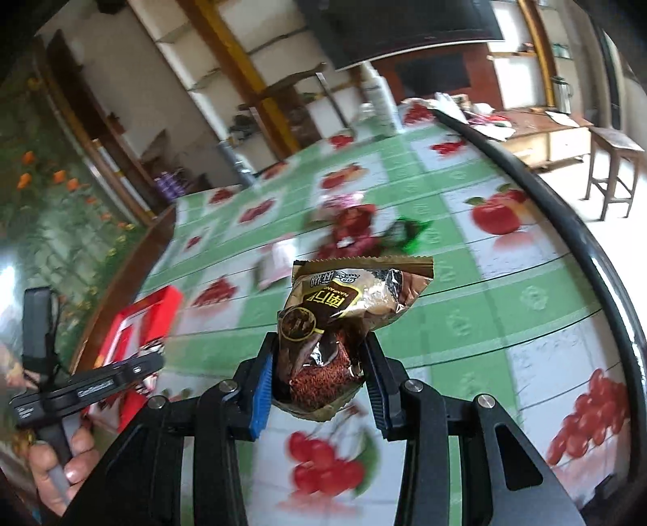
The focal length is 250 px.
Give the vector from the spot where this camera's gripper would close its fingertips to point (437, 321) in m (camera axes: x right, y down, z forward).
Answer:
(0.088, -0.001, 0.044)

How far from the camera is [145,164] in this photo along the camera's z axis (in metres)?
1.30

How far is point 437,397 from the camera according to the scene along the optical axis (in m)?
0.06

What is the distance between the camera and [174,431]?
0.183 ft

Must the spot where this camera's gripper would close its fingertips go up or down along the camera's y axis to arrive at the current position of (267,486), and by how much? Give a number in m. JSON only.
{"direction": "down", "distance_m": 0.127}

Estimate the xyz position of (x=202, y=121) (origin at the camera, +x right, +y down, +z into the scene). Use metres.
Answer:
(-0.829, -1.073, 1.373)

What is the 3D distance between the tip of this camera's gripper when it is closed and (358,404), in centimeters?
6.9

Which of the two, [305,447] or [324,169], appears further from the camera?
[324,169]

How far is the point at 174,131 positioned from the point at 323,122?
3.820 feet

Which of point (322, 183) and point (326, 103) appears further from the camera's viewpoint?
point (326, 103)

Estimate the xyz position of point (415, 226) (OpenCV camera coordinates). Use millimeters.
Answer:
(91, -46, 225)

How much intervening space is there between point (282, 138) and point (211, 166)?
2.038 ft

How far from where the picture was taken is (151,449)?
42 mm

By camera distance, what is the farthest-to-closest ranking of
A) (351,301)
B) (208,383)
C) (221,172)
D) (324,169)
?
(221,172) → (324,169) → (208,383) → (351,301)

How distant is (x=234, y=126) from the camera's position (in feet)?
4.42

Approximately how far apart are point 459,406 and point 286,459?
0.15 m

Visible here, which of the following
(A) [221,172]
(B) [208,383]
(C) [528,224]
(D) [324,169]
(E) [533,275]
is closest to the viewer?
(E) [533,275]

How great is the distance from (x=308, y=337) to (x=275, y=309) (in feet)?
0.57

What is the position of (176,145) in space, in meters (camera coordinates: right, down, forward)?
(-1.094, -0.976, 1.479)

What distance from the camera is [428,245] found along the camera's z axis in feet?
0.75

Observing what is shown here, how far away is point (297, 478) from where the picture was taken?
0.445 ft

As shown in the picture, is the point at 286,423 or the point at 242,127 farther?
the point at 242,127

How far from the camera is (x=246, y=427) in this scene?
0.06 m

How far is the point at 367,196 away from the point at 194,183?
1.65 m

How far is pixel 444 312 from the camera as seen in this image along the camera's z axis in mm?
175

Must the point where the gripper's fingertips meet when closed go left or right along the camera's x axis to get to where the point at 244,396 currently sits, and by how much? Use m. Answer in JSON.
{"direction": "left", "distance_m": 0.025}

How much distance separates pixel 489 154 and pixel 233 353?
1.369 feet
